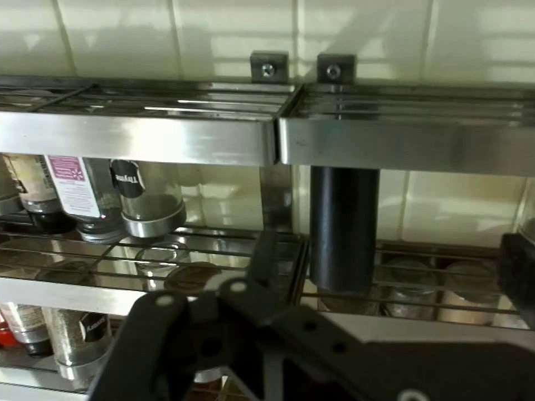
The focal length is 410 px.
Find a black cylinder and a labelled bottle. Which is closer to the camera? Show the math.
Black cylinder: at (344, 187), depth ~ 22.0 cm
Labelled bottle: at (89, 196), depth ~ 28.5 cm
Compare the depths: 22.0 < 28.5
Closer to the camera: black cylinder
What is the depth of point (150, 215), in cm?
28.8
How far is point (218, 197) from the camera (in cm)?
33.6
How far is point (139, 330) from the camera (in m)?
0.095
